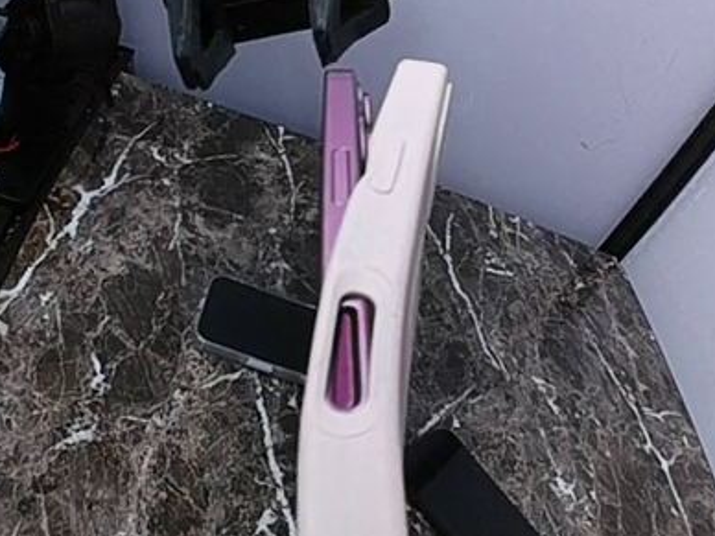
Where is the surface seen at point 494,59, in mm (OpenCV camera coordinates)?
(164, -247, 713)

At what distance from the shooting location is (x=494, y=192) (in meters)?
0.839

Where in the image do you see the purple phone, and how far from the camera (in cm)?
[343, 161], 11.8 cm

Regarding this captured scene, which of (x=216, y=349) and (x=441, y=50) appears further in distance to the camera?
(x=441, y=50)

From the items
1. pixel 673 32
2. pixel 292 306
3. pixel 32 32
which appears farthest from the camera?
pixel 673 32

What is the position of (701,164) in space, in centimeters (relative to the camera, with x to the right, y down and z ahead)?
(47.8, -14.2, 78.2)

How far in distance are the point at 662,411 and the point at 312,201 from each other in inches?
17.51

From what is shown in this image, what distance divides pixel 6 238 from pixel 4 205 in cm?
3.1

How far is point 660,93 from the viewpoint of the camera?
747 millimetres

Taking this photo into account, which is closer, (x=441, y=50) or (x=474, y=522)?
(x=474, y=522)

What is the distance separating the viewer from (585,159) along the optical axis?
32.03 inches

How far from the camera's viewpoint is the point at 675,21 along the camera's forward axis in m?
0.679

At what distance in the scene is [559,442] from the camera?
526 millimetres

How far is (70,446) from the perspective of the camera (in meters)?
0.335

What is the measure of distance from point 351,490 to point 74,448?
0.325 metres

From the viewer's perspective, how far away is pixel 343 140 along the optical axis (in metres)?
0.124

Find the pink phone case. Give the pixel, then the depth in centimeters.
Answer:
(363,420), 7.3 centimeters

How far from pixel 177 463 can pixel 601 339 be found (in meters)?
0.504

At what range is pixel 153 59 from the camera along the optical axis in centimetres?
67.7
